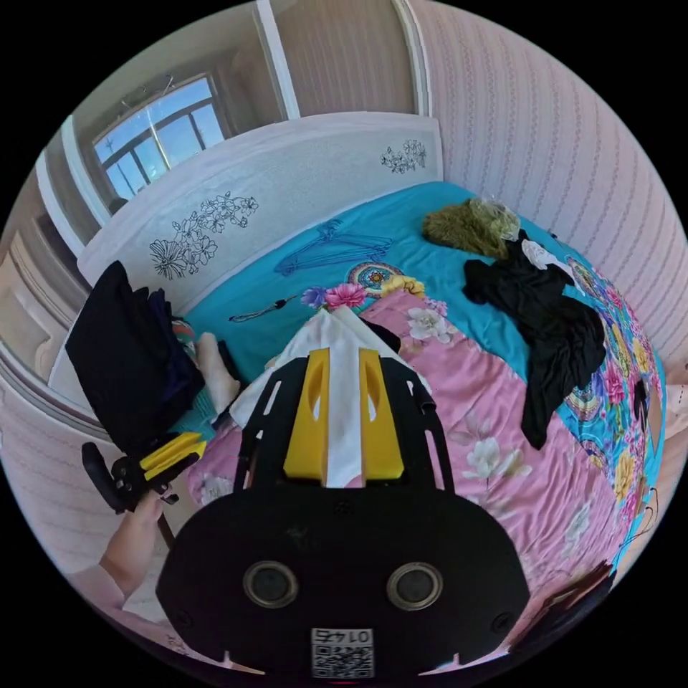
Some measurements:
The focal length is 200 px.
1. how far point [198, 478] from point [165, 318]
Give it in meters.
0.393 metres
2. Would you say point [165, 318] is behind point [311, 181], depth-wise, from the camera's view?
no
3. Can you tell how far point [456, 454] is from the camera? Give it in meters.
0.324 metres
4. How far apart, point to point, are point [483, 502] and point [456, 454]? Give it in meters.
0.122 metres
